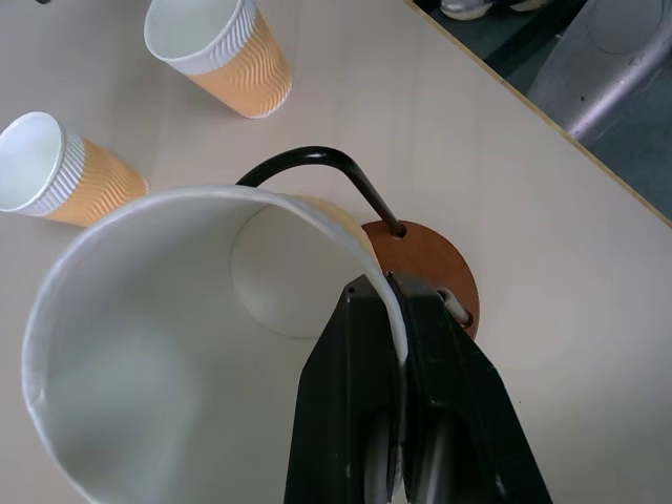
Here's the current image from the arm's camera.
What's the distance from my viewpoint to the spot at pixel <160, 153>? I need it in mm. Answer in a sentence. It's roughly 336 mm from the lens.
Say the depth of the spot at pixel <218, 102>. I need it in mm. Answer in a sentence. It's about 331 mm away.
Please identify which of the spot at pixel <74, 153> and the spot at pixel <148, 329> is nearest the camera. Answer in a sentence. The spot at pixel <148, 329> sits closer.
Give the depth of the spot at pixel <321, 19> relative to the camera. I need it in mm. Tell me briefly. 316 mm, roughly.
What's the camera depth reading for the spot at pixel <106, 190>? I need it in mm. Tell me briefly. Estimated at 307 mm.
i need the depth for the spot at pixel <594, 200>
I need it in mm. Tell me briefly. Around 227 mm.
